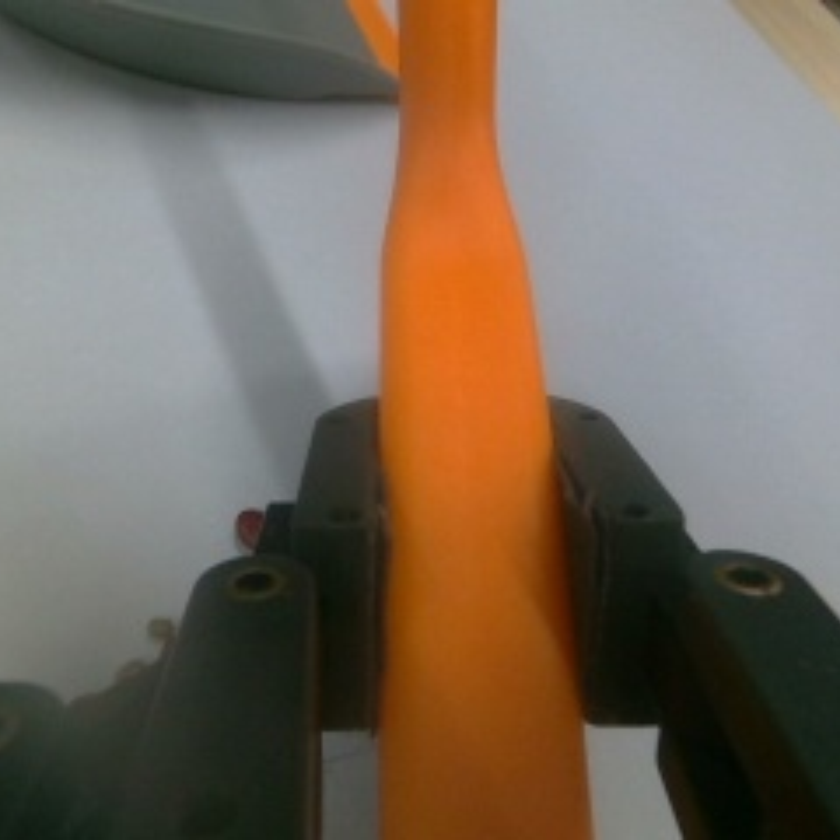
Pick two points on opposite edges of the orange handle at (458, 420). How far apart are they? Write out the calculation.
Actual size ≈ 1.9 cm
Edge pixels: (383, 420), (547, 420)
Size in the image = 547 - 383 = 164 px
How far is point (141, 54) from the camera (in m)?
0.210
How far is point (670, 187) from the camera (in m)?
0.242
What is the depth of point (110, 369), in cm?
16.7
